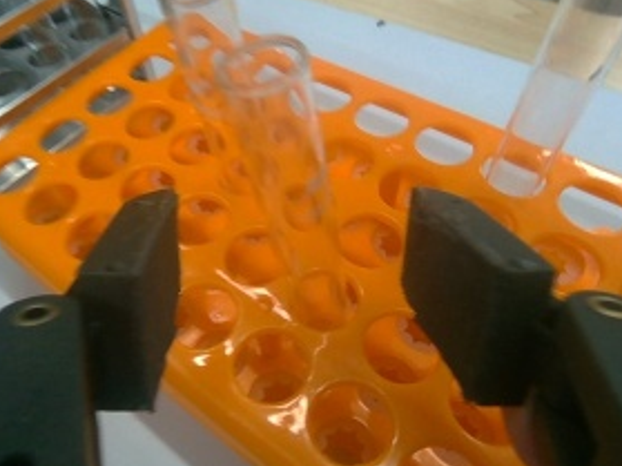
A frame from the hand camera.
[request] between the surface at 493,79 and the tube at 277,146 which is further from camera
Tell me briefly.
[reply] The surface at 493,79 is further away.
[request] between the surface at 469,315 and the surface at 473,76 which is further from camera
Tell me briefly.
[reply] The surface at 473,76 is further away.
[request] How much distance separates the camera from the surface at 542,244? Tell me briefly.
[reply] Approximately 139 mm.
